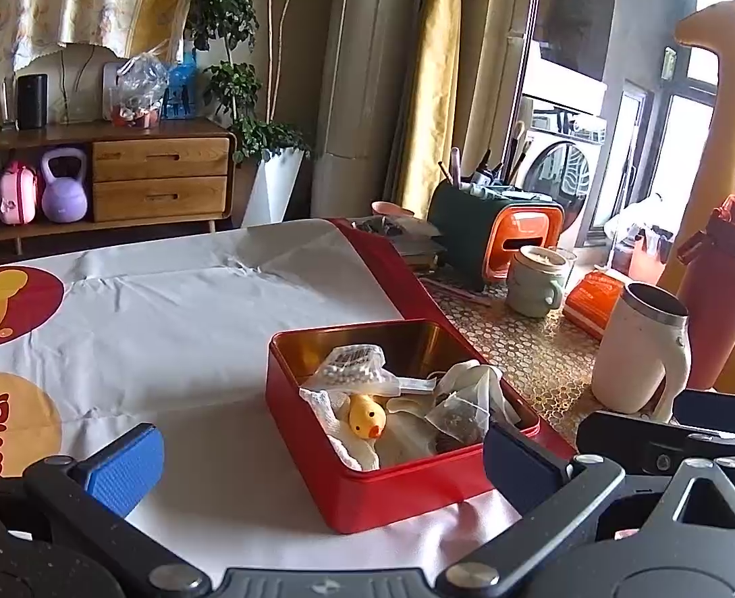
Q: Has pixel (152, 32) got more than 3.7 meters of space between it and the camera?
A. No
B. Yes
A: A.
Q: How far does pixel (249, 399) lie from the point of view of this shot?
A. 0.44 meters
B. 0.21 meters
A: A.
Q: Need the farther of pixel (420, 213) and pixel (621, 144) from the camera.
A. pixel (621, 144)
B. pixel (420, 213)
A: A.
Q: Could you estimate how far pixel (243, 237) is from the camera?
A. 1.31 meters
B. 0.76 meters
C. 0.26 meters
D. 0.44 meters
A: B.
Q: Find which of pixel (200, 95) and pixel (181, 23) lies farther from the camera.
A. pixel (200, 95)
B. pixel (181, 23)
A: A.
